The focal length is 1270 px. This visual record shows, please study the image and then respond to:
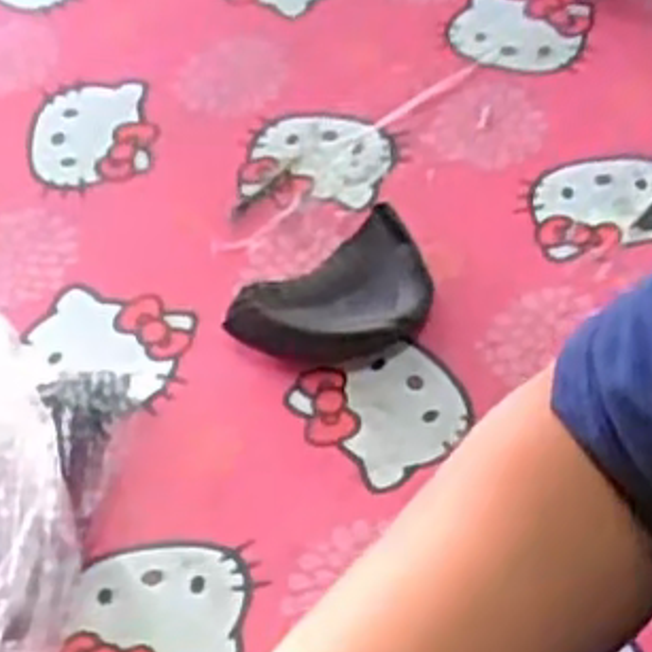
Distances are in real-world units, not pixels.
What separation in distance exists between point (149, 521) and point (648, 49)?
1.330ft

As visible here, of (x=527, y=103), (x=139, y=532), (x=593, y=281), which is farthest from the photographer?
(x=527, y=103)

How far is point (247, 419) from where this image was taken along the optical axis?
60.7 centimetres

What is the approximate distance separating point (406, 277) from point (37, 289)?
0.192 m

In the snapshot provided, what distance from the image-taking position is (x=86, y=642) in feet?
1.768

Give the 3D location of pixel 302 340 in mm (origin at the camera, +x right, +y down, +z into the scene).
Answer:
(-11, 7, 600)

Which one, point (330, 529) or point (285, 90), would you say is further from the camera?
point (285, 90)

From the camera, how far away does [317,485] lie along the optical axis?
583 mm

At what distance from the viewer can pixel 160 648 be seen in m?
0.536

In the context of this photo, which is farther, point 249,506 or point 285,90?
point 285,90

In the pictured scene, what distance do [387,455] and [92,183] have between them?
0.238 meters

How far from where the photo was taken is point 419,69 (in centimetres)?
73.9

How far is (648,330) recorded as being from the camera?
14.52 inches

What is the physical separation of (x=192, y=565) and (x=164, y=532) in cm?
2.1

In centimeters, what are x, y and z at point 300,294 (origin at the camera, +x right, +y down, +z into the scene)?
(-1.3, -1.6, 63.1)

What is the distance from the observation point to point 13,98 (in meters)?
0.752

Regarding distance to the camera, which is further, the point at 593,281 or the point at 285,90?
the point at 285,90

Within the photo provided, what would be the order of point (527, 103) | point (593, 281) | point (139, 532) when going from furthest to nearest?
point (527, 103) > point (593, 281) > point (139, 532)

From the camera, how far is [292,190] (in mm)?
691

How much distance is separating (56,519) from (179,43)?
0.340 m

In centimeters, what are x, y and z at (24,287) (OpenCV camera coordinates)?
(-15.6, -2.0, 66.1)

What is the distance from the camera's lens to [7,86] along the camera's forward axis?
75.7cm

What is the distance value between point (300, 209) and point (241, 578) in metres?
0.219
